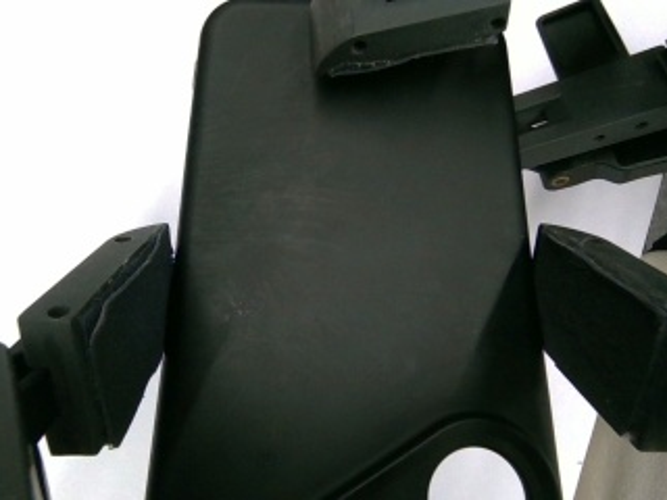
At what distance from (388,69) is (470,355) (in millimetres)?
62

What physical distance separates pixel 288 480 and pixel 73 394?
37 mm

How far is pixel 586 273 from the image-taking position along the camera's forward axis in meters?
0.072

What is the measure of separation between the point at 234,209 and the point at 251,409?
3.8cm

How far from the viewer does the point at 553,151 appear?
0.135 metres

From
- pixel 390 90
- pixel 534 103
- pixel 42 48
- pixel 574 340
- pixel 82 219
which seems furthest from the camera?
pixel 42 48

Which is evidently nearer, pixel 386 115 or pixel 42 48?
pixel 386 115

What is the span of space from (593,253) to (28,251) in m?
0.219

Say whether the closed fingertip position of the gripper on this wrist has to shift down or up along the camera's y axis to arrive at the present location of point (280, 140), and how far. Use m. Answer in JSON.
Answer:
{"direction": "up", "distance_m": 0.025}

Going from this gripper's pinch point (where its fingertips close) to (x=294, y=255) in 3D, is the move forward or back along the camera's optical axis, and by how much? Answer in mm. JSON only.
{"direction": "back", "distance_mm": 25}

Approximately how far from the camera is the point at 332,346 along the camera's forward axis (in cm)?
8.2

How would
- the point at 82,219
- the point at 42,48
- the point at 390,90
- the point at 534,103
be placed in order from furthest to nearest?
the point at 42,48 > the point at 82,219 > the point at 534,103 > the point at 390,90

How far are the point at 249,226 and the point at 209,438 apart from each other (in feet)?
0.128

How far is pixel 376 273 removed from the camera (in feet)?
0.283

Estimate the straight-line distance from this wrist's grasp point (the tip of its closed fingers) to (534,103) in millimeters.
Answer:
73

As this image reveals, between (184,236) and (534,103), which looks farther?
(534,103)

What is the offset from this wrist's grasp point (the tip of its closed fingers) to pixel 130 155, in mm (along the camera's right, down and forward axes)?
(-107, -49, 107)

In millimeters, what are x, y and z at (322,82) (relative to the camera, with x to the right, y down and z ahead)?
(-3, -36, 97)

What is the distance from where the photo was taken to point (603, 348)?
0.070m

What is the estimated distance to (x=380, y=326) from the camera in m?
0.083

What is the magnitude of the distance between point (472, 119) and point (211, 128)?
0.055 m

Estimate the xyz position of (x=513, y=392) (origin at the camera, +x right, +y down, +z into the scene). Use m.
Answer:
(0.033, 0.026, 0.083)

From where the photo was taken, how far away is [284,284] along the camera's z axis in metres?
0.085

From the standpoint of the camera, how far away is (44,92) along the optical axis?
222 mm

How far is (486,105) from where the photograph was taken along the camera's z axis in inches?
3.87

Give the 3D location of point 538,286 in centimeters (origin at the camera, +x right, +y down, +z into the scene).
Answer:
(3.8, 0.7, 8.6)

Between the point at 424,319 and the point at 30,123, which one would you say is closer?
the point at 424,319
